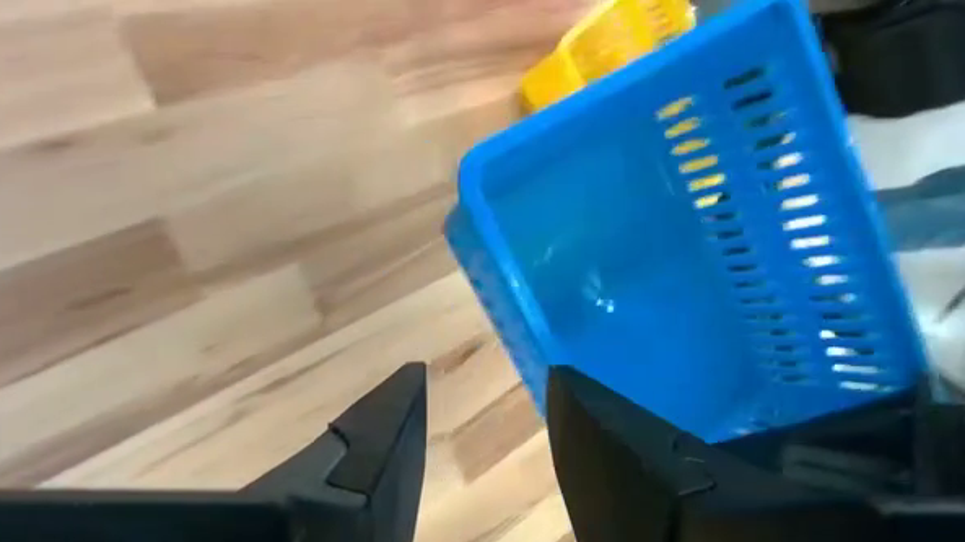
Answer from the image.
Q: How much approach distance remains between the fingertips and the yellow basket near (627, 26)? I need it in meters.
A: 0.300 m.
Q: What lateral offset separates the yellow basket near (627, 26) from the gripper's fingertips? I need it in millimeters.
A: Estimate: 110 mm right.
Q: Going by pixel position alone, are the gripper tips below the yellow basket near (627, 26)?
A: Yes.
